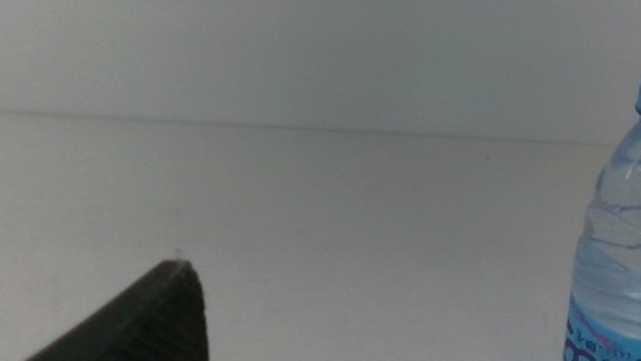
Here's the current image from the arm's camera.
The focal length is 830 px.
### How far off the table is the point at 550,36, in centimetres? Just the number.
8.9

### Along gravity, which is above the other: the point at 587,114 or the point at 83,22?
point at 83,22

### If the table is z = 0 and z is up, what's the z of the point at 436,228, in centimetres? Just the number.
0.0

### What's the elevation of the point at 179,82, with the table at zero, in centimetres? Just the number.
3.2

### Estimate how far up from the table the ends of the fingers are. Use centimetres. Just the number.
19.6

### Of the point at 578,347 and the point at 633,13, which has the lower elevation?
point at 578,347

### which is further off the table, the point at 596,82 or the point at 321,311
point at 596,82

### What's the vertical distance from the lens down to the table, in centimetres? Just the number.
26.9

